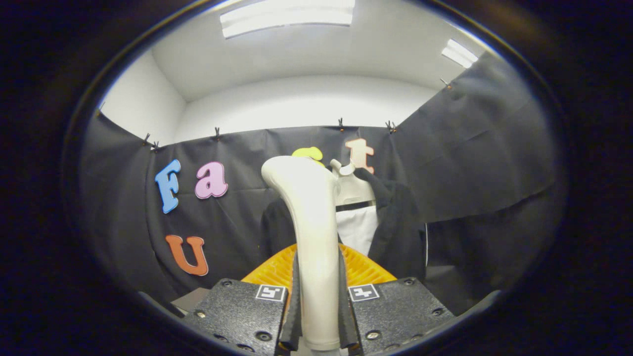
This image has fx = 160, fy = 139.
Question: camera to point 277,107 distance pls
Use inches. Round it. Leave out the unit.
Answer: 47

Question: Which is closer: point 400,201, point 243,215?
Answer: point 400,201

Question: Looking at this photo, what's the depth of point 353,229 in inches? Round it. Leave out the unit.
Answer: 13

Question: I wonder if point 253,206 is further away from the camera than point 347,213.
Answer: Yes

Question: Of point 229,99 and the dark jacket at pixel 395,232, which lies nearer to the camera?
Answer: dark jacket at pixel 395,232

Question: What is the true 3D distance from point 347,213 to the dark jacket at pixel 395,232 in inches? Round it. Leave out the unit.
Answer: 5

